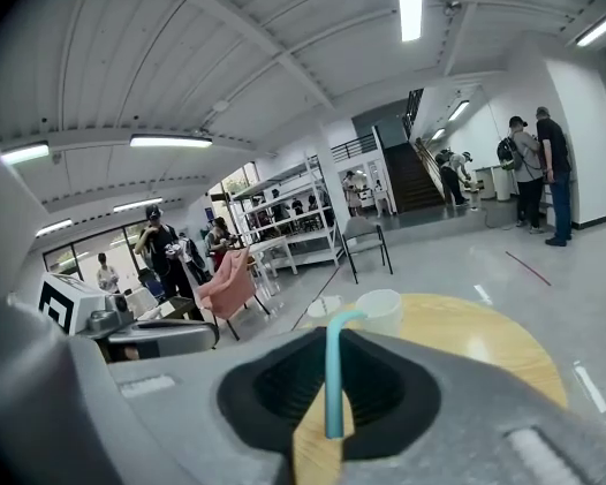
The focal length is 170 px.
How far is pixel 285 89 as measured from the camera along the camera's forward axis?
2190mm

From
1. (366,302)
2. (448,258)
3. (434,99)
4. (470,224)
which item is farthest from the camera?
(434,99)

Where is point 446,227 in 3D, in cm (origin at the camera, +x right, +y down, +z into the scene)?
(252.0, -27.7, 246.5)

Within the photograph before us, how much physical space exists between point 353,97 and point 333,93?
356mm

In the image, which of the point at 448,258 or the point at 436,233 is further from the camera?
the point at 436,233

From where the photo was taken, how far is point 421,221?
2.894m

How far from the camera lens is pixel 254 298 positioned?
2.866m

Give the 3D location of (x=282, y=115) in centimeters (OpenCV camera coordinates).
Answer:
(-44.8, -242.0, 294.9)

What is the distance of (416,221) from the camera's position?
118.92 inches

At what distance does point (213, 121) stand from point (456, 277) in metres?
4.092

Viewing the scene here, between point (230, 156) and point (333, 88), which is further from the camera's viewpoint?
point (230, 156)

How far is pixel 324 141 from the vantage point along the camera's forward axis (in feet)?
9.866

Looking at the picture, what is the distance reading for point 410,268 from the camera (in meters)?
1.976

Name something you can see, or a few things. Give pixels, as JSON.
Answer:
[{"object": "straw", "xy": [333, 378]}]

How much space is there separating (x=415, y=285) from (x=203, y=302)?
2.471 metres

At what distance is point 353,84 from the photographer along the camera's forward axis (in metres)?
2.293

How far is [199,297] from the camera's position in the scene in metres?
2.044

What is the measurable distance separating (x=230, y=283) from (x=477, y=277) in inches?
104.26
